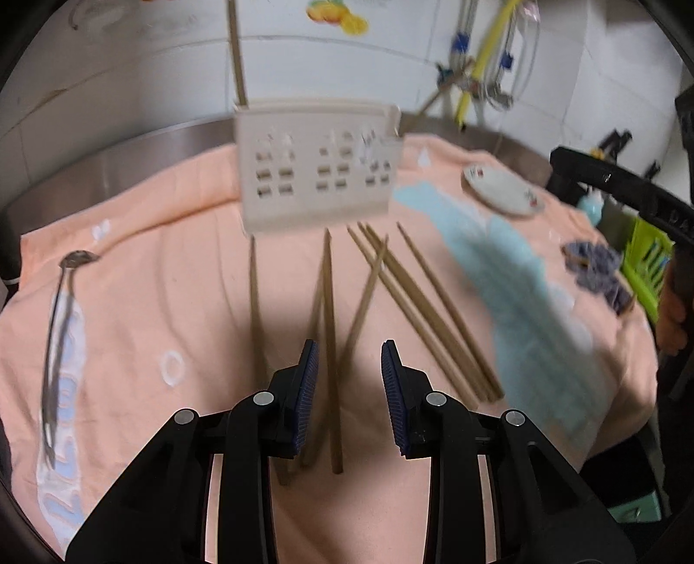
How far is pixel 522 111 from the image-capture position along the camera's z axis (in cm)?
46.8

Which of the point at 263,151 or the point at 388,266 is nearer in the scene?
the point at 263,151

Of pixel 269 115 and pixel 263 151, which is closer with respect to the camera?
pixel 269 115

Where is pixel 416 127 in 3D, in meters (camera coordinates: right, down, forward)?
(0.121, -0.275, 0.415)

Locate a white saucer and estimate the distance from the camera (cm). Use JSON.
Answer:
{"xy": [503, 189], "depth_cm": 48.3}

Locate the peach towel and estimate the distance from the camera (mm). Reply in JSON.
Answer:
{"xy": [174, 278], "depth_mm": 220}

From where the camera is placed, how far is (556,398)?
18.4cm

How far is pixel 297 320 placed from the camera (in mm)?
214

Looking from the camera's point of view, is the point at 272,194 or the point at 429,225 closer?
the point at 272,194

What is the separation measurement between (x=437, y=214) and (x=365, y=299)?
0.703 feet

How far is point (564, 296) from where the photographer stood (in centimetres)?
29.0

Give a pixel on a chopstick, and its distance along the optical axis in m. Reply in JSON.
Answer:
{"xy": [332, 347], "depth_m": 0.201}

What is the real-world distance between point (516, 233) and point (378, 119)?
304 mm

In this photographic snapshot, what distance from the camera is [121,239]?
230 millimetres

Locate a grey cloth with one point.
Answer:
(599, 278)

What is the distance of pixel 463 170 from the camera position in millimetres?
474

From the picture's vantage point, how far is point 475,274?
29.2cm

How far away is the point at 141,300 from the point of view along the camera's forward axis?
19.5cm

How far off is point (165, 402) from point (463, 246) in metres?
0.36

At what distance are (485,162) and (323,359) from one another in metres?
0.56

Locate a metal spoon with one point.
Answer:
(76, 258)

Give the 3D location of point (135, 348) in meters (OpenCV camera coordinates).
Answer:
(-0.177, 0.056, 0.163)

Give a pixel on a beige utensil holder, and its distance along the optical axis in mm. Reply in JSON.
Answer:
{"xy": [319, 172], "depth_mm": 255}
